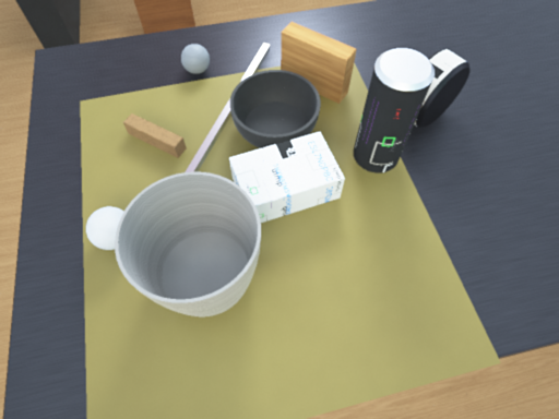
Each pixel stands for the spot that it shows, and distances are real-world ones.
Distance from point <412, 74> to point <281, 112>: 0.190 metres
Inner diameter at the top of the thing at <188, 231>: 0.111 metres
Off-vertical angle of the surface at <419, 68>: 90 degrees
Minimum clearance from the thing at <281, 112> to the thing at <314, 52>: 0.022 metres
